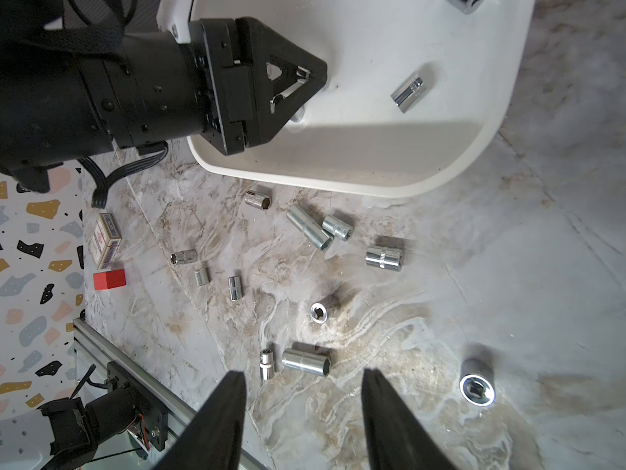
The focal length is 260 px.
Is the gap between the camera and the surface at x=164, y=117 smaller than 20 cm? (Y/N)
Y

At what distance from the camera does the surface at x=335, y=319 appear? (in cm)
About 24.6 cm.

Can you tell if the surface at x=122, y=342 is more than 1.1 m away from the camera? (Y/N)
N

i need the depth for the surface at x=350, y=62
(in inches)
Maybe 8.6 in.

